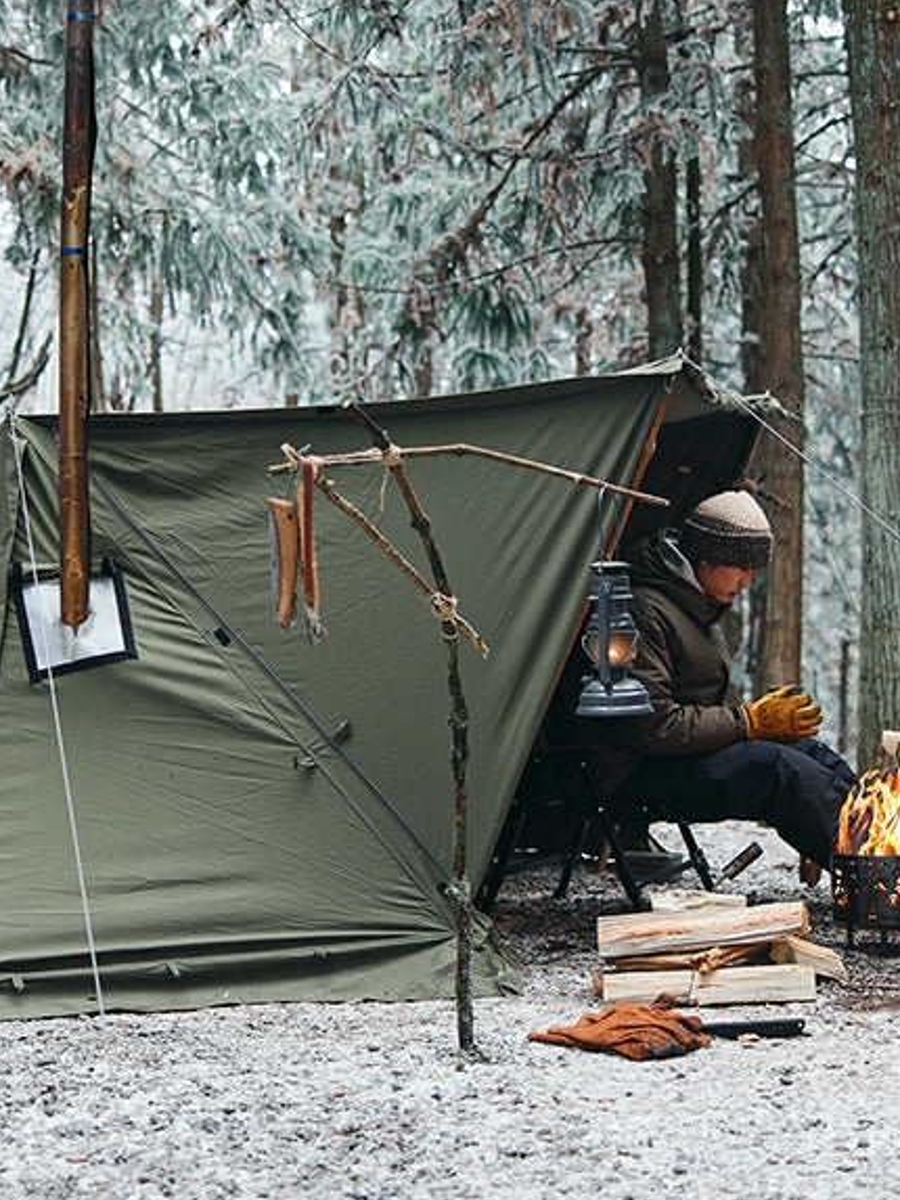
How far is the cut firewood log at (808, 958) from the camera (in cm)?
490.6
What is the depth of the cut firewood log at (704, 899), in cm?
509.0
